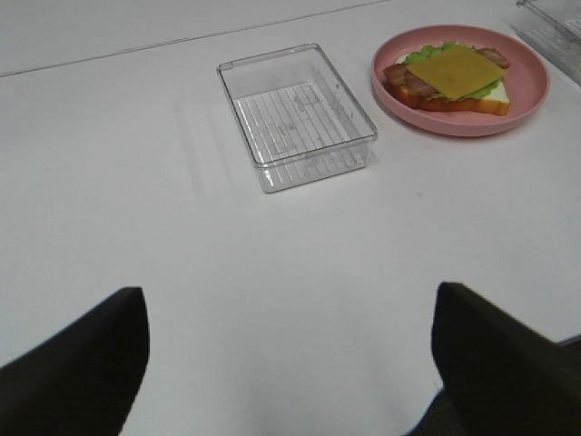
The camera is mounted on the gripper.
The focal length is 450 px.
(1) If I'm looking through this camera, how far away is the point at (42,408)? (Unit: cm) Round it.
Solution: 7 centimeters from the camera.
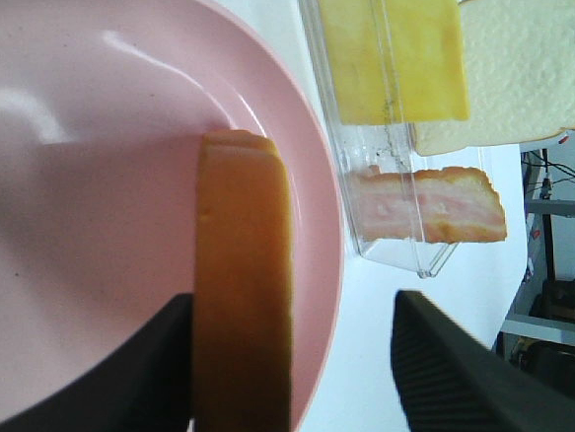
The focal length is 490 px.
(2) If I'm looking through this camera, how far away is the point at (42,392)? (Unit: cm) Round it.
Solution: 17 centimeters from the camera.
